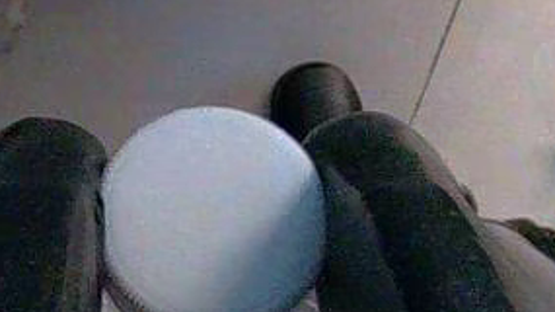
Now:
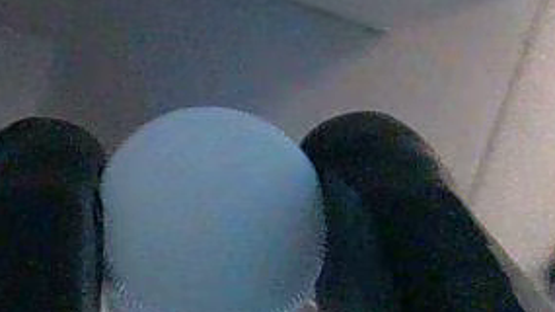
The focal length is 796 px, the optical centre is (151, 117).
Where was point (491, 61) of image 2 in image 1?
out of view
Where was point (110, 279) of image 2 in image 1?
on the gripper
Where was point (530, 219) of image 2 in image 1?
out of view
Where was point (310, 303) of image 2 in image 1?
on the gripper
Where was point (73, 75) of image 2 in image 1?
out of view
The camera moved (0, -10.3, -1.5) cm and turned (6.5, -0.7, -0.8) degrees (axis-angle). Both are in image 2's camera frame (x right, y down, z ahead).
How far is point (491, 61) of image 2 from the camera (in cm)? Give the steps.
Match in image 1: out of view, so can't triangulate
Depth by eye ≈ 61.9 cm
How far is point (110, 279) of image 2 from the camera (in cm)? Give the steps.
Match in image 1: it moves with the camera, so can't triangulate
Depth by eye ≈ 9.0 cm
